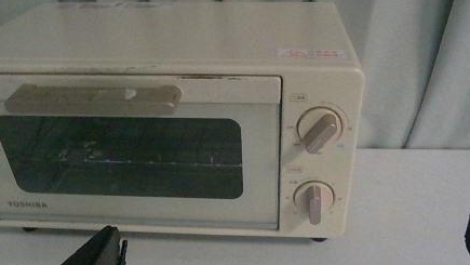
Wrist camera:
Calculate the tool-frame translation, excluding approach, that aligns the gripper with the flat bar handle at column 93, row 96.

12.2 cm left, then 7.2 cm down

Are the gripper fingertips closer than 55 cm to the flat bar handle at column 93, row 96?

yes

